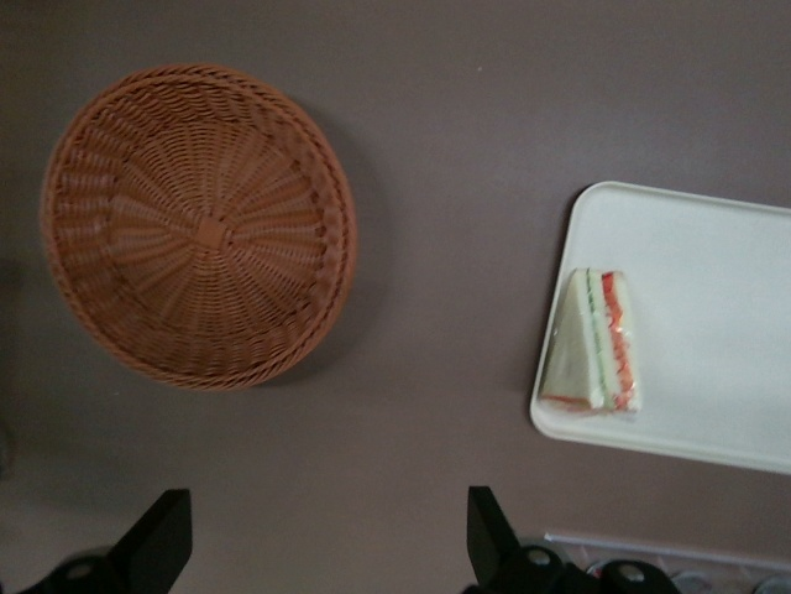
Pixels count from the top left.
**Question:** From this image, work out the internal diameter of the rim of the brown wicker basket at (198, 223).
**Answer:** 27.2 centimetres.

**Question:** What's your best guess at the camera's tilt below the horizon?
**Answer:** 80°.

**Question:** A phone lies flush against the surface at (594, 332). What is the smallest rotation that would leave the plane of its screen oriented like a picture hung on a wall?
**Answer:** 42°.

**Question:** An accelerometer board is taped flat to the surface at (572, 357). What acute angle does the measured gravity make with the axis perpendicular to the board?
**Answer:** 83°.

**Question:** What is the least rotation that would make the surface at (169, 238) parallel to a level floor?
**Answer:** 4°.

